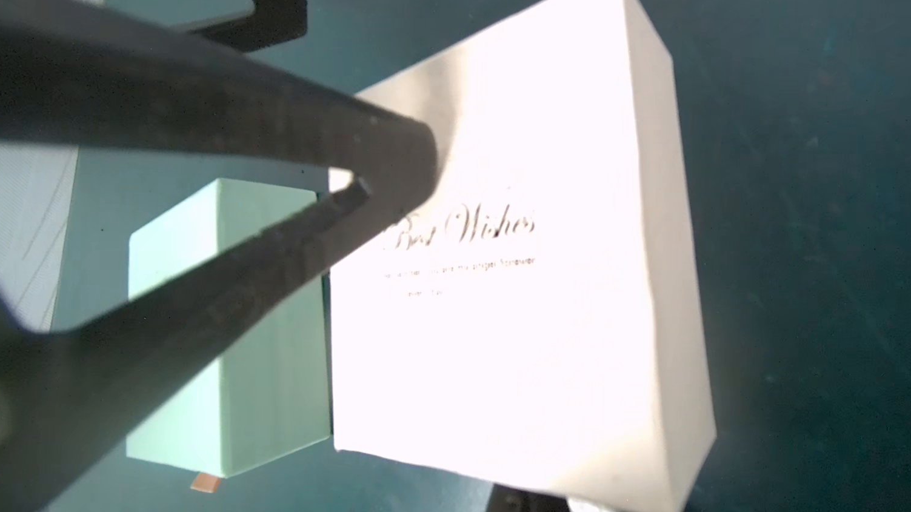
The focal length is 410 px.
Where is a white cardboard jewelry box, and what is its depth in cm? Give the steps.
Position in the image: (521, 371)
Endpoints: (479, 33), (531, 489)
Size in the image = √((531 - 479)² + (489 - 33)²) = 459 px
Physical size ≈ 8.2 cm
Distance = focal length · physical size / size in the image = 410 · 8.2 / 459 = 7.3 cm
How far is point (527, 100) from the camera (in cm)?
7.7
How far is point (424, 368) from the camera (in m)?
0.085
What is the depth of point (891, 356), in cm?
7.5
